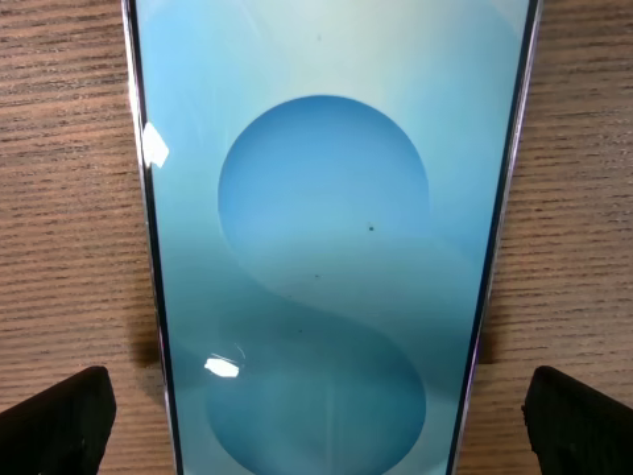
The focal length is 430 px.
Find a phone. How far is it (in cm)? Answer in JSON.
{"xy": [327, 110], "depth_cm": 7.9}
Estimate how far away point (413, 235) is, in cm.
8.7
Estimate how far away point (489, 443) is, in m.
0.116
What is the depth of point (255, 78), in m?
0.077
